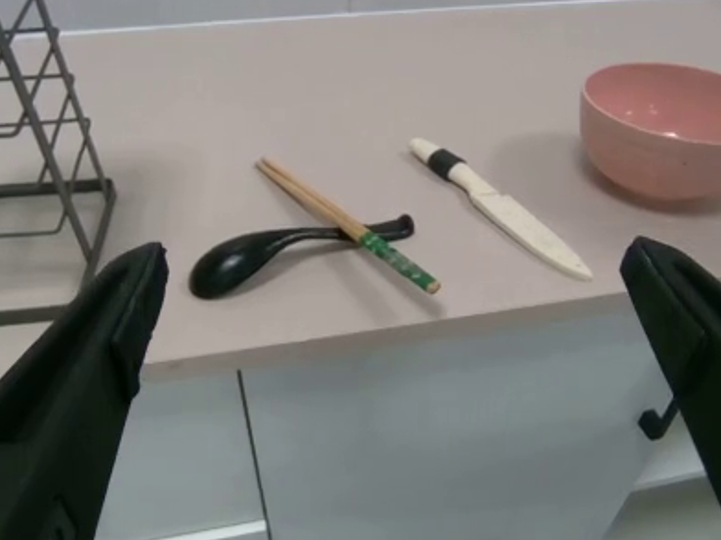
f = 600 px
<question>In this picture, how far from the camera is the spoon at (263, 258)? I need it in inches. Digits only.</question>
<answer>15.3</answer>
<question>Check if the spot at pixel (271, 379) is closer to camera than the spot at pixel (361, 100). Yes or no?</question>
<answer>Yes.</answer>
<question>From the camera's point of view, is the spot at pixel (545, 147) or the spot at pixel (184, 57) farther away?</question>
<answer>spot at pixel (184, 57)</answer>
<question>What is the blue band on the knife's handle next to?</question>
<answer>The band on the knife's handle is black, not blue, and it is next to the cream-coloured parts of the handle.</answer>
<question>How far is the spoon at (263, 258) to the spot at pixel (545, 147)? I need it in inches. Digits only.</question>
<answer>11.6</answer>
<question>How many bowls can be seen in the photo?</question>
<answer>There is one bowl.</answer>
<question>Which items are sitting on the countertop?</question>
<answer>A spoon, a pair of chopsticks, a knife, a bowl and a wire rack are on the countertop.</answer>
